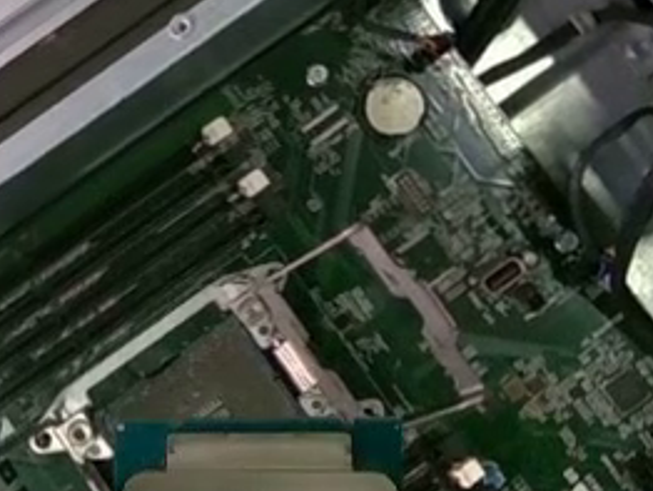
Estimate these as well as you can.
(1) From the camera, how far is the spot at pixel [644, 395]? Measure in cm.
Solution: I'd say 35.0 centimeters.
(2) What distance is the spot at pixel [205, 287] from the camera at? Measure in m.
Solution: Maybe 0.332 meters.
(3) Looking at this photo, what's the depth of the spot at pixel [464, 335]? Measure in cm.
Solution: I'd say 34.4 centimeters.
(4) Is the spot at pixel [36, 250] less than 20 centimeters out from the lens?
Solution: No.
